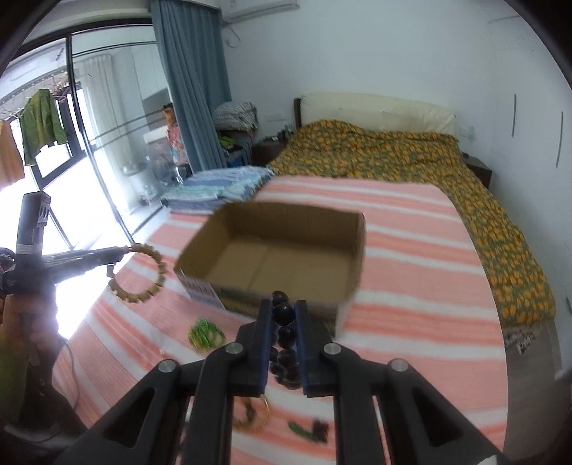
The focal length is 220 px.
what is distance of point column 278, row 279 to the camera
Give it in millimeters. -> In this image, the depth of point column 278, row 279 is roughly 399 millimeters.
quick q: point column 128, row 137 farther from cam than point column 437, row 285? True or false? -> True
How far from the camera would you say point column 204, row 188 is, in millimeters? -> By my estimate, point column 204, row 188 is 668 millimeters from the camera.
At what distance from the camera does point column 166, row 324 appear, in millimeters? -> Point column 166, row 324 appears at a camera distance of 351 millimeters.
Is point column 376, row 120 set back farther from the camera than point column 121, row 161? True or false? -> False
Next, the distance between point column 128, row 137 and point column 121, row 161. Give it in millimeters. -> The distance from point column 128, row 137 to point column 121, row 161 is 381 millimeters.
